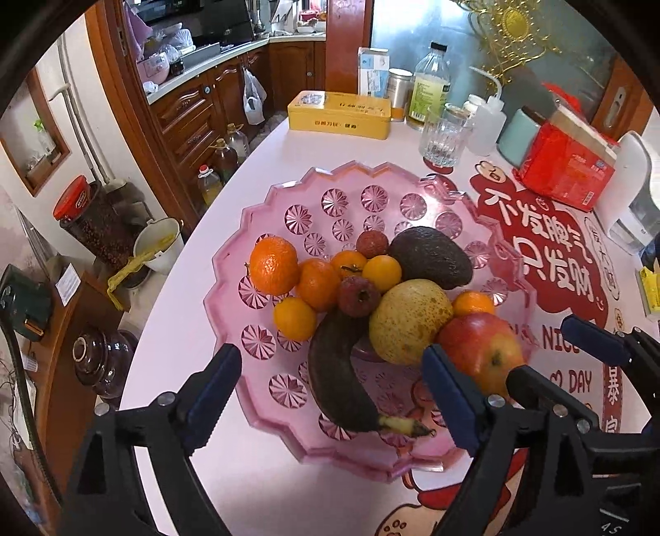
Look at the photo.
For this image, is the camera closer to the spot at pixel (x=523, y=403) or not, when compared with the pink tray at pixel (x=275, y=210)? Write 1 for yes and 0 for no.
1

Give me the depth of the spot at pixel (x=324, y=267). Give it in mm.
approx. 204 mm

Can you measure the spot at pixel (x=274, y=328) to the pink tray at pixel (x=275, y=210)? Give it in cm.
approx. 10.7 cm

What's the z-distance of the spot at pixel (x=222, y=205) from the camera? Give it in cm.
approx. 30.8 cm

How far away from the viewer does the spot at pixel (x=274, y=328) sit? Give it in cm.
approx. 19.8 cm

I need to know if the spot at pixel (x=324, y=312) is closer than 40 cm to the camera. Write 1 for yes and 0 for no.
1

